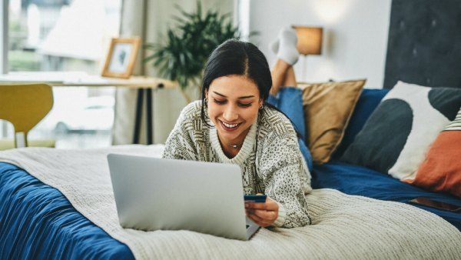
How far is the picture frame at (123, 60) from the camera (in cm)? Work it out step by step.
Edge pixels: (128, 37), (116, 78)
Actual span ~ 32.1 cm
Apparent span = sqrt((128 - 116)**2 + (78 - 37)**2) = 43 px
Focal length ~ 520 px
Depth = focal length * actual span / apparent span = 520 * 32.1 / 43 = 388.2 cm
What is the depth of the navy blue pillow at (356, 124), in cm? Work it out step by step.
Edge pixels: (382, 89), (331, 160)
Actual span ~ 42.8 cm
Apparent span = sqrt((382 - 331)**2 + (160 - 89)**2) = 87 px
Depth = focal length * actual span / apparent span = 520 * 42.8 / 87 = 255.8 cm
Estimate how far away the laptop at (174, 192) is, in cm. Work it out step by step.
Edge pixels: (107, 155), (259, 228)
Actual span ~ 40.9 cm
Apparent span = sqrt((259 - 107)**2 + (228 - 155)**2) = 169 px
Depth = focal length * actual span / apparent span = 520 * 40.9 / 169 = 125.8 cm
